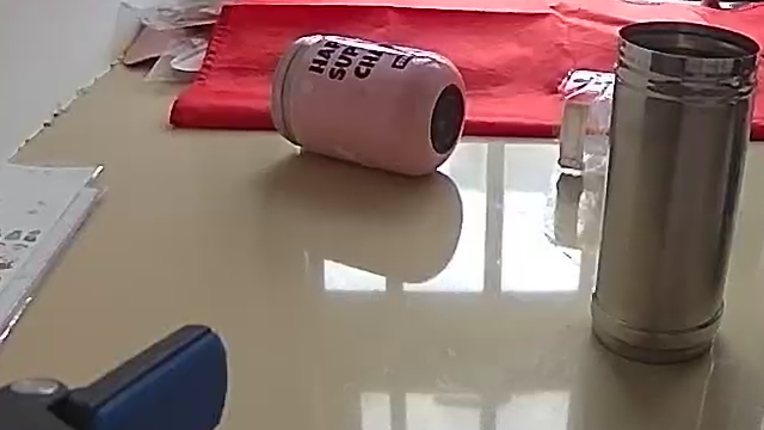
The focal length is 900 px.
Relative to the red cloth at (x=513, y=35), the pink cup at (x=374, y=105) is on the left in the image.
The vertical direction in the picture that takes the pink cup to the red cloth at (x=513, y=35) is up.
